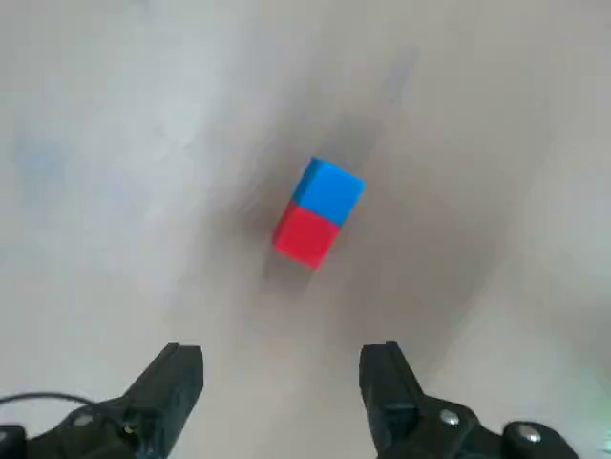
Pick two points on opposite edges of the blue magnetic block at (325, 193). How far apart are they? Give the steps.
Actual span ≈ 3.5 cm
Endpoints: (315, 214), (340, 168)
Apparent span = √((340 − 315)² + (214 − 168)²) = 52 px
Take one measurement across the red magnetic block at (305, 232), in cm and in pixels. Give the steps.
Actual span ≈ 3.4 cm
Endpoints: (292, 257), (315, 215)
Apparent span = √((315 − 292)² + (257 − 215)²) = 48 px
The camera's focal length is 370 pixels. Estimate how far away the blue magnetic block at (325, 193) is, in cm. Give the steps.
Depth = focal length × actual span / apparent span = 370 × 3.5 / 52 = 24.9 cm
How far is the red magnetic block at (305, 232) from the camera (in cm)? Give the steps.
Depth = focal length × actual span / apparent span = 370 × 3.4 / 48 = 26.2 cm
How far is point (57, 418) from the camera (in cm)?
29.0
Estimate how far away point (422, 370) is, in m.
0.345
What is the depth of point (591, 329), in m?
0.372
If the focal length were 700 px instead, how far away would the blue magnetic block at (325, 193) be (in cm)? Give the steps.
Depth = focal length × actual span / apparent span = 700 × 3.5 / 52 = 47.1 cm
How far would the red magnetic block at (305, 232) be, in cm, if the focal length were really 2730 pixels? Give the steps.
Depth = focal length × actual span / apparent span = 2730 × 3.4 / 48 = 193.4 cm
